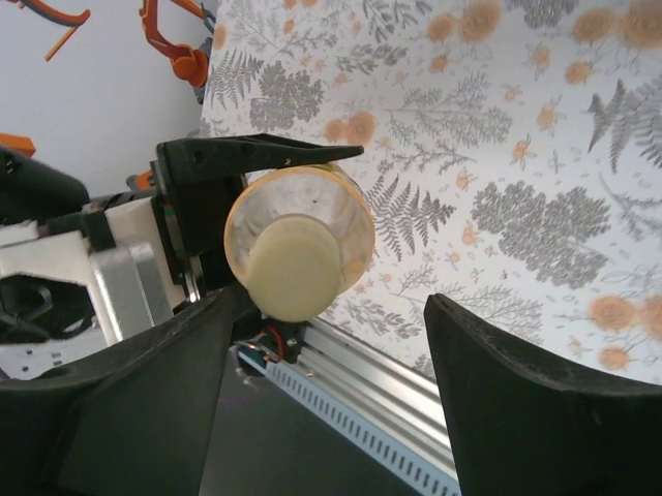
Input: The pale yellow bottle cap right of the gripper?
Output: Nope.
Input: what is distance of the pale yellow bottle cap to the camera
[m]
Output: 0.124 metres.
